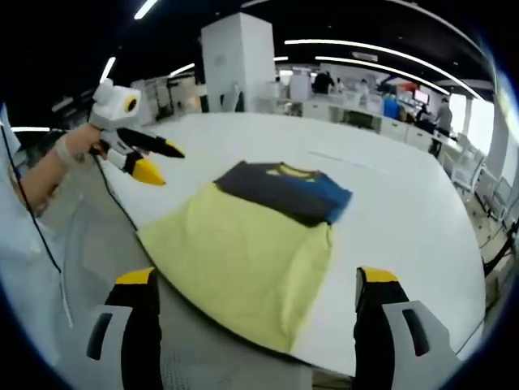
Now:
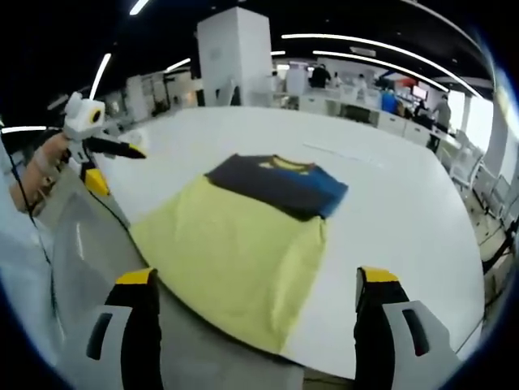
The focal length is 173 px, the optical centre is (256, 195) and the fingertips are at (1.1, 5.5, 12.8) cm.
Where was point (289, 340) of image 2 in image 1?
[298, 341]
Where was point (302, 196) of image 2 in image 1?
[308, 202]
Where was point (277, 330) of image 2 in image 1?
[287, 331]
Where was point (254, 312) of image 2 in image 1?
[263, 314]
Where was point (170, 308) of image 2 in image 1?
[180, 310]
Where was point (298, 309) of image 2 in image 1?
[306, 310]
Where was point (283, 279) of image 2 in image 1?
[292, 282]
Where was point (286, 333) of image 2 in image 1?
[295, 334]
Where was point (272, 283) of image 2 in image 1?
[281, 286]
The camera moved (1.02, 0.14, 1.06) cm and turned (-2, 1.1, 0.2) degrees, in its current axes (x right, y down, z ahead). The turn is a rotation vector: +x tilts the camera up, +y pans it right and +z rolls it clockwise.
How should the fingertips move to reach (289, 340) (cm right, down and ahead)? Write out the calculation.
In image 1: (298, 341)
Lens distortion: too large to triangulate
Depth by eye: about 15.3 cm
Right of the camera: about 4.1 cm
Down from the camera: about 17.7 cm
Offset = (right, down, depth) - fingertips = (4.1, 17.7, 15.3) - (1.1, 5.5, 12.8) = (3.0, 12.2, 2.5) cm
Between the fingers? no
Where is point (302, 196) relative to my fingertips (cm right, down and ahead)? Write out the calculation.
In image 1: (308, 202)
Lens distortion: small
Corrected for the turn = (308, 202) rotated by (2, -1.1, -0.2) degrees = (304, 196)
Shift in x = 304 - 302 = 2 px, too small to triangulate
Depth by eye: about 35.9 cm
Right of the camera: about 9.7 cm
Down from the camera: about 0.1 cm
Offset = (right, down, depth) - fingertips = (9.7, 0.1, 35.9) - (1.1, 5.5, 12.8) = (8.6, -5.4, 23.1) cm
Between the fingers? no
